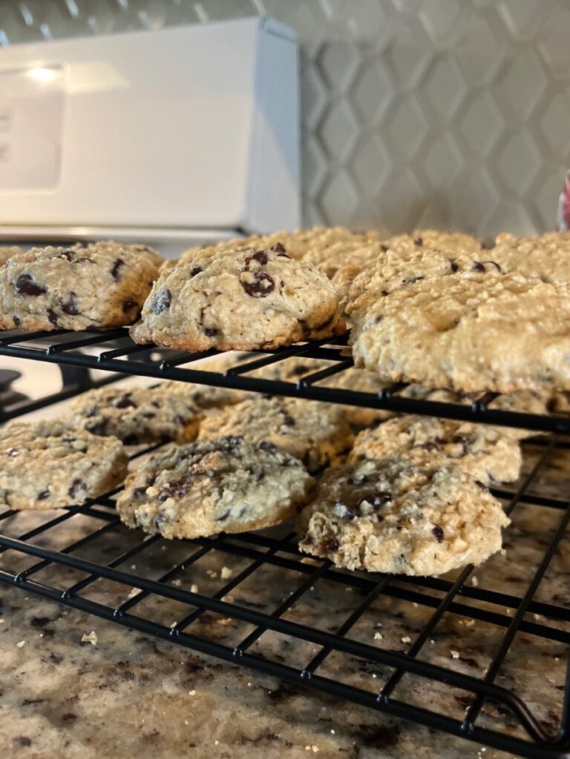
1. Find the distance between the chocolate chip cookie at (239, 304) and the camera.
32.9 cm
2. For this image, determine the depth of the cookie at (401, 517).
35.0 cm
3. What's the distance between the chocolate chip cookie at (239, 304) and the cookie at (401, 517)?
9.0 cm
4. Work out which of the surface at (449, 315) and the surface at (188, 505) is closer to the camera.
the surface at (449, 315)
